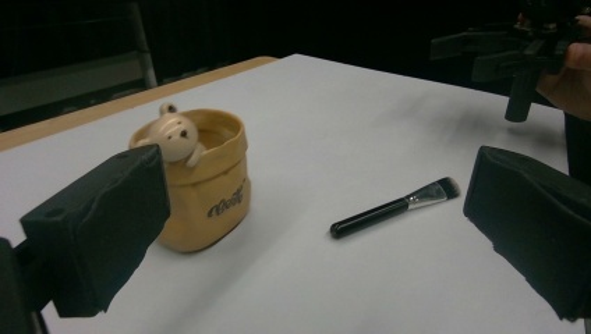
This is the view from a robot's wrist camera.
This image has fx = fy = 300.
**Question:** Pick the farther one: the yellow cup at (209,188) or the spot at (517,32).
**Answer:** spot at (517,32)

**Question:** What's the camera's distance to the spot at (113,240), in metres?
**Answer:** 0.065

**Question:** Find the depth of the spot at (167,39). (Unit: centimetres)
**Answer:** 219.0

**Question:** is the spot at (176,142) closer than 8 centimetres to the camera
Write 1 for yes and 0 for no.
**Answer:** 0

